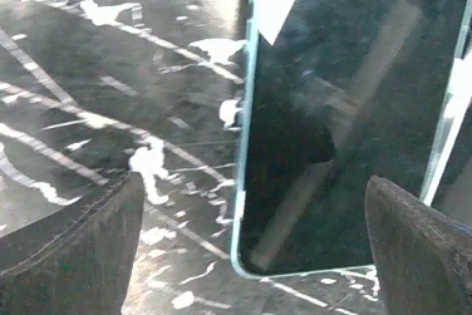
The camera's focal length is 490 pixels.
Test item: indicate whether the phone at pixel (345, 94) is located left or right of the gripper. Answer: right
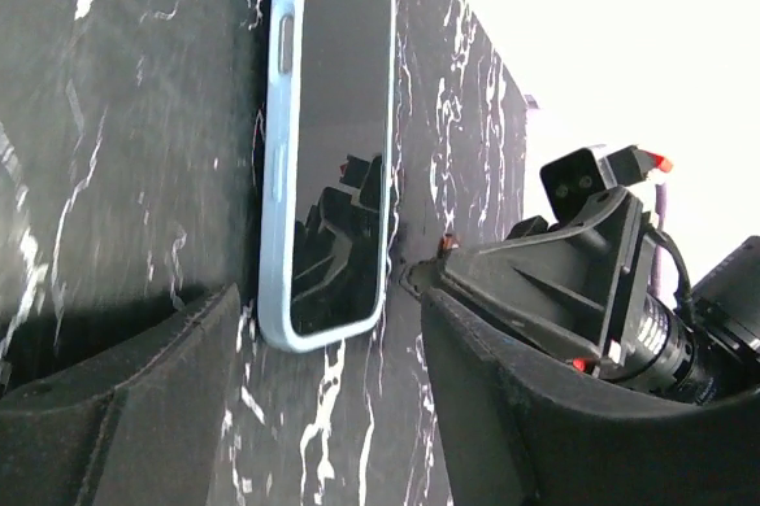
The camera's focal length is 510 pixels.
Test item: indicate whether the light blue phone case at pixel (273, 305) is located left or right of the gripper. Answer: left
